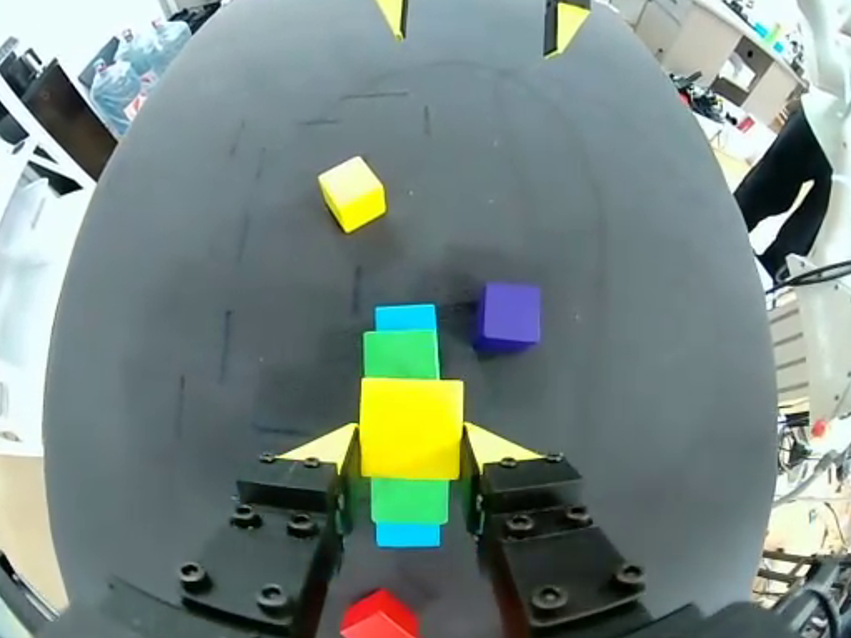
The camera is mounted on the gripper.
> If you convert top-origin pixel y to y-up coordinates using y' = height - y, which has the larger y', the purple cube at 510,314 or the green cube at 398,500?
the purple cube
> From the camera, which is not to the left of the other, the yellow cube at 353,192 or the purple cube at 510,314?
the purple cube
> If you slide a sheet of paper up over the printed photo from its bottom edge, which of the yellow cube at 353,192 or the purple cube at 510,314 gets hidden first?
the purple cube
